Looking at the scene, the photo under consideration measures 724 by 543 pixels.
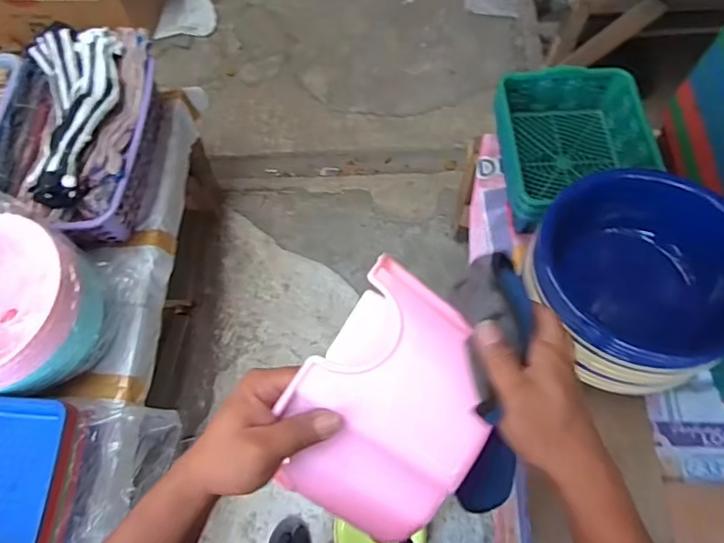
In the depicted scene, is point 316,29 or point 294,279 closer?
point 294,279

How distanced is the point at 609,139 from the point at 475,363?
92.1 cm

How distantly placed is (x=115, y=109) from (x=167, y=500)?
89.6 cm

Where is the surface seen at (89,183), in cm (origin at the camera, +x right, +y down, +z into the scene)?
(-50.6, -16.4, 94.3)

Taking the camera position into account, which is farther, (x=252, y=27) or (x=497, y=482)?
(x=252, y=27)

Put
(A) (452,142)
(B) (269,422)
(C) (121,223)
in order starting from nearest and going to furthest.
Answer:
1. (B) (269,422)
2. (C) (121,223)
3. (A) (452,142)

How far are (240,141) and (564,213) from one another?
120.2cm

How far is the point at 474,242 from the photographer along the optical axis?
1.16 m

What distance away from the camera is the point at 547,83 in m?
1.10

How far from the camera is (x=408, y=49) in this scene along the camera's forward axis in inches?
72.20

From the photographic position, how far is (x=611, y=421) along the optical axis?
0.92 metres

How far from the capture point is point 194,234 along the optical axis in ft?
4.84

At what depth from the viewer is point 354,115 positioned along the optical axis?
175.4 cm

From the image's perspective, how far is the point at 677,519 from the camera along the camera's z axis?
0.90 m

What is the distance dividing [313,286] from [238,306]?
0.717 ft

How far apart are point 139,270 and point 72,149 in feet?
0.85

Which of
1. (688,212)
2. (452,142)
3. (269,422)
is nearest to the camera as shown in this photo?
(269,422)

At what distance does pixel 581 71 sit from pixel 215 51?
127.2cm

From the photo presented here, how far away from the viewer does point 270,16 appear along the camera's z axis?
6.210 ft

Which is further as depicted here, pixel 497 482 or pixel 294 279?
pixel 294 279

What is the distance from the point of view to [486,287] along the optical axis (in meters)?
0.41

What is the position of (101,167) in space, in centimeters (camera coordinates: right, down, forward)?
(-49.0, -19.7, 95.5)

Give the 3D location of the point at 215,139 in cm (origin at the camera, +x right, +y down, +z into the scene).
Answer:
(-48.5, -43.9, 169.2)
